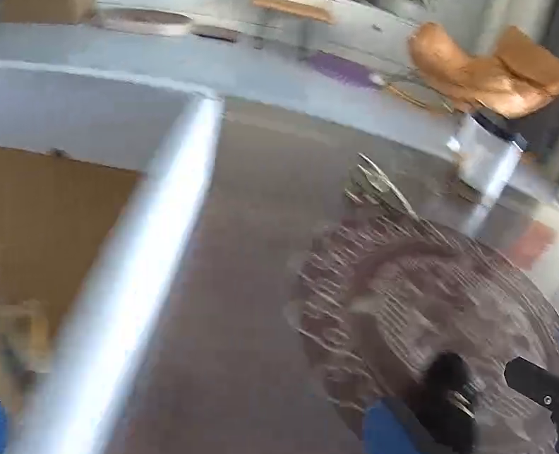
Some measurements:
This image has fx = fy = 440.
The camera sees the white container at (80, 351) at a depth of 15 cm.
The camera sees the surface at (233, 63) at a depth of 227 cm.
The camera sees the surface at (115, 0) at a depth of 258 cm.
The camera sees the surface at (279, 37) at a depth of 266 cm.
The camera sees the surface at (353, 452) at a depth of 26 cm.
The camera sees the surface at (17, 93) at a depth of 36 cm.
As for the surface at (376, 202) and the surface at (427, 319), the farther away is the surface at (376, 202).
